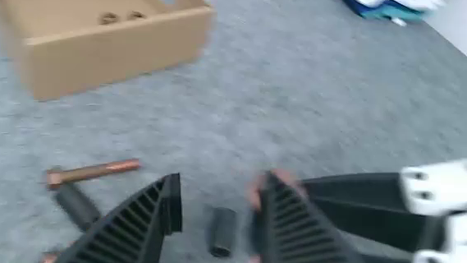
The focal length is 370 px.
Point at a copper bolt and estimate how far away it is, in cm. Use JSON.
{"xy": [57, 176], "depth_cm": 27.6}
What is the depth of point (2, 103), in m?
0.324
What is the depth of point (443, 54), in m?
0.601
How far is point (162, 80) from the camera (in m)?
0.394
